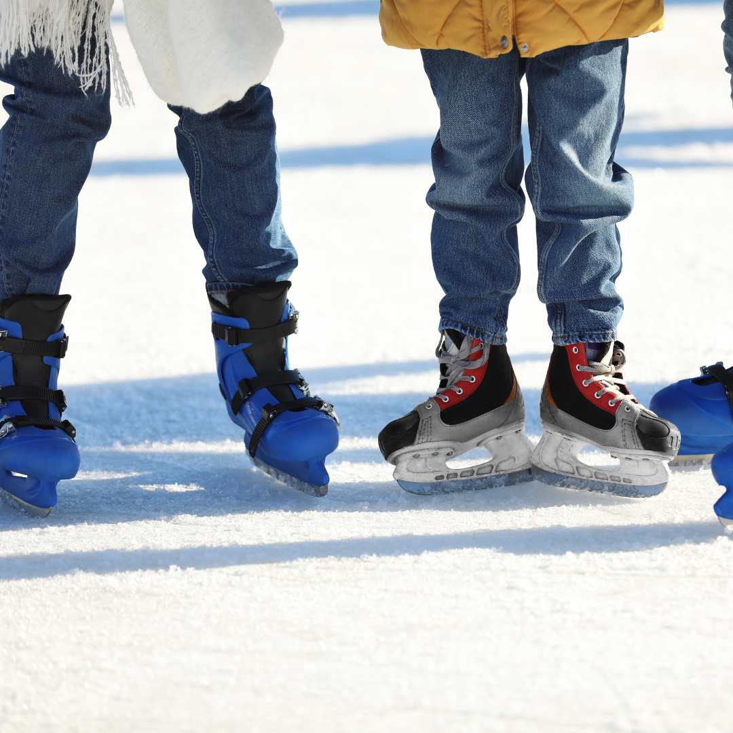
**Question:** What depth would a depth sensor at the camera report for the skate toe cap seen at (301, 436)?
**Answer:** Approximately 2.32m

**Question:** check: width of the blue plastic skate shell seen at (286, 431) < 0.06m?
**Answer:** No

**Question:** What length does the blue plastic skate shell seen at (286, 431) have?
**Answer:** Approximately 0.29m

